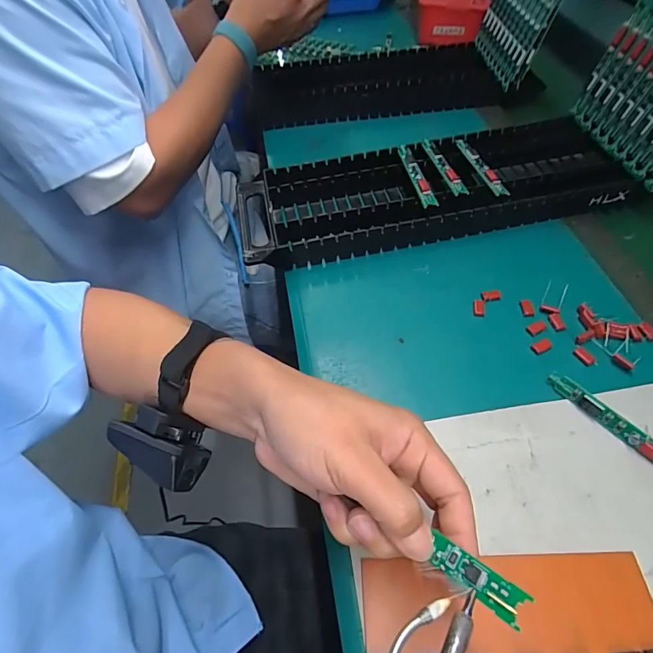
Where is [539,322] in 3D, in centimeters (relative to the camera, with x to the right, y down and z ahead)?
(19.0, -0.3, 37.8)

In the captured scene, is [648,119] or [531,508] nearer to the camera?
[531,508]

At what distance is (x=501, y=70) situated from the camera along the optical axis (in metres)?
0.584

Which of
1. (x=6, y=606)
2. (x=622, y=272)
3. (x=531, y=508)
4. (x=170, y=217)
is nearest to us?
(x=6, y=606)

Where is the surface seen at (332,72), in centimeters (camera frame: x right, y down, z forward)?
(0.9, -37.9, 63.3)

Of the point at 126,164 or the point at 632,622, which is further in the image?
the point at 126,164

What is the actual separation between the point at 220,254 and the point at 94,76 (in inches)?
11.53

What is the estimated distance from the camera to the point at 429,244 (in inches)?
17.84

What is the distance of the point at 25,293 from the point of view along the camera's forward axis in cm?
30.3

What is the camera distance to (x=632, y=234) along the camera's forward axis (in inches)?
17.67

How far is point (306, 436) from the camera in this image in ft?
0.690

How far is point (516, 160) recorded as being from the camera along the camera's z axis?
1.671 ft

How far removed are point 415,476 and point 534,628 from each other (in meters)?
0.123

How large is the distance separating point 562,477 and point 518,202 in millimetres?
268

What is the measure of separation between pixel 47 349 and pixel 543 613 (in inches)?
14.72

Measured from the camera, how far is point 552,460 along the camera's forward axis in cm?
30.9

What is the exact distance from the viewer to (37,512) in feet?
0.853

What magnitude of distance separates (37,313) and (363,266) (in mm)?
288

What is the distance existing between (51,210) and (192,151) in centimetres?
22.4

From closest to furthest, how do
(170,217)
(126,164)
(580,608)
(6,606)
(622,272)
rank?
(6,606)
(580,608)
(622,272)
(126,164)
(170,217)

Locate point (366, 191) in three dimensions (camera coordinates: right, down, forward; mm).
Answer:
(48, -159, 501)

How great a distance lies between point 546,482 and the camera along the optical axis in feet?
0.986

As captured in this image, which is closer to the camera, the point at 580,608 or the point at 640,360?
the point at 580,608
